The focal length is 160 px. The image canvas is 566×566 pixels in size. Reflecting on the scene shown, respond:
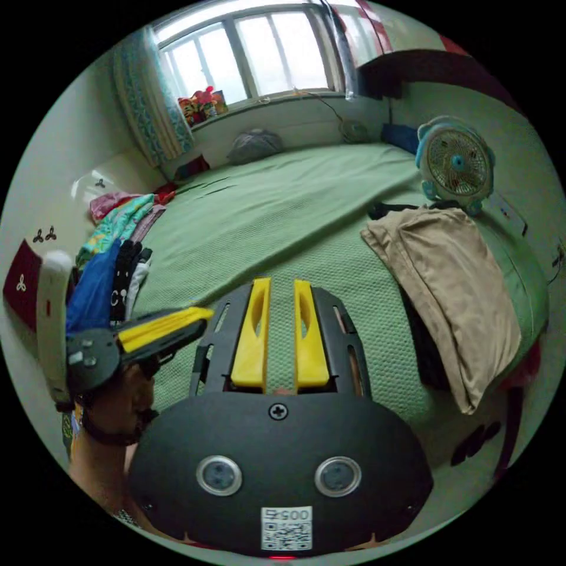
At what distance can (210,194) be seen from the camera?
2.864 feet

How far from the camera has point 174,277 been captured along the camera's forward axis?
45.7 centimetres

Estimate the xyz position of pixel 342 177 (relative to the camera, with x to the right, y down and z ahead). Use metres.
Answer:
(0.269, -0.502, 0.634)

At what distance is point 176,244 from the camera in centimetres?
57.5

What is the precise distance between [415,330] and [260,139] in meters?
1.754

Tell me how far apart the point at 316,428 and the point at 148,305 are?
587 mm

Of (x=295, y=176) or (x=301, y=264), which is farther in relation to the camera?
(x=295, y=176)

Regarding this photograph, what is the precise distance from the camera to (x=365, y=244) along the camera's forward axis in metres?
0.370

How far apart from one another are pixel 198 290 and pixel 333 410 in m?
0.439

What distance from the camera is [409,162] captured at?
693 millimetres

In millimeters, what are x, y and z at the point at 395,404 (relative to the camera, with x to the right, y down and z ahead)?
(176, 186, 184)

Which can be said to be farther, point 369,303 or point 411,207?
point 411,207

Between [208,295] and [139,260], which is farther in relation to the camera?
[139,260]

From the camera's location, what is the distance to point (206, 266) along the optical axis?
45.6 cm

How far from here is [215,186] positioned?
97.8 centimetres

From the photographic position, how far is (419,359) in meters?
0.204

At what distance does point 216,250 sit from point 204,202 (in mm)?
548

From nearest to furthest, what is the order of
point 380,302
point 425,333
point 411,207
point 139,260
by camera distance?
point 425,333 → point 380,302 → point 411,207 → point 139,260

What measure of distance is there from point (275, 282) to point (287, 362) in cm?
18.0

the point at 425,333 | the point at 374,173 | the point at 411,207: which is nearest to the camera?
the point at 425,333

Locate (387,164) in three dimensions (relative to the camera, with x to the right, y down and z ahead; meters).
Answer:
(0.616, -0.732, 0.704)

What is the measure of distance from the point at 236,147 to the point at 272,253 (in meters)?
1.502

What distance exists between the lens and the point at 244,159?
4.067ft
